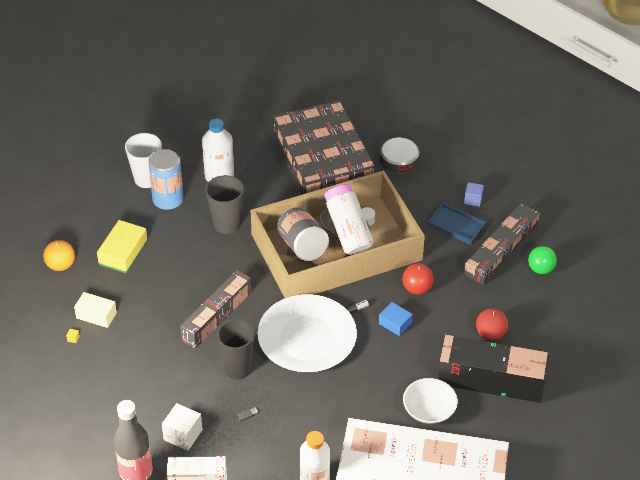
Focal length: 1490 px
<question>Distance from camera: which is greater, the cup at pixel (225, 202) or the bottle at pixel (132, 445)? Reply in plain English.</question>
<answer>Between the cup at pixel (225, 202) and the bottle at pixel (132, 445), the one lying at greater depth is the cup.</answer>
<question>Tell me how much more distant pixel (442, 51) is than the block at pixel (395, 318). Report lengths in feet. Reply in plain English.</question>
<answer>The additional distance from the camera to pixel (442, 51), beyond the block at pixel (395, 318), is 1.9 feet.</answer>
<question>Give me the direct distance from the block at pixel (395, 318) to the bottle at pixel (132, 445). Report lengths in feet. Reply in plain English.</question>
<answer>In the real scene, the block at pixel (395, 318) and the bottle at pixel (132, 445) are separated by 2.0 feet, point to point.</answer>
